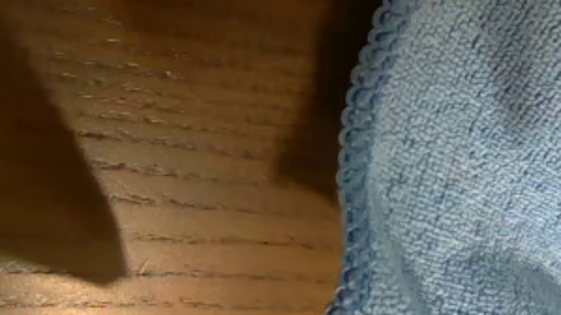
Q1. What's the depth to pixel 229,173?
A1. 10.9 centimetres

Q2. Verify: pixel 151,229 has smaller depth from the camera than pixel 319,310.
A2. yes

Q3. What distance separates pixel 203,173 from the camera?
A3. 10.8 centimetres

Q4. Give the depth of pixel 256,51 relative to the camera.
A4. 10.0 centimetres

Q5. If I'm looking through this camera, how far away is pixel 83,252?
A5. 10.8 centimetres

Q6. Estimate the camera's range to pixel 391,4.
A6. 9.9 centimetres

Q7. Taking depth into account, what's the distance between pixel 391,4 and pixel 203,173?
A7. 4.3 centimetres

